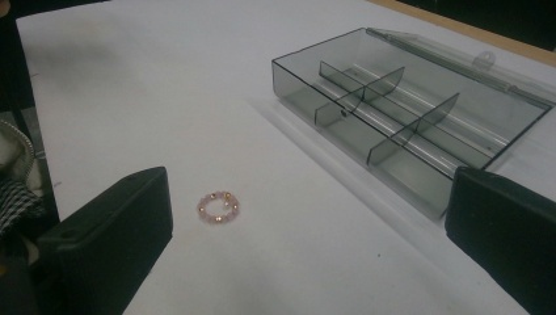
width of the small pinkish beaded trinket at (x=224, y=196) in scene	2.8 cm
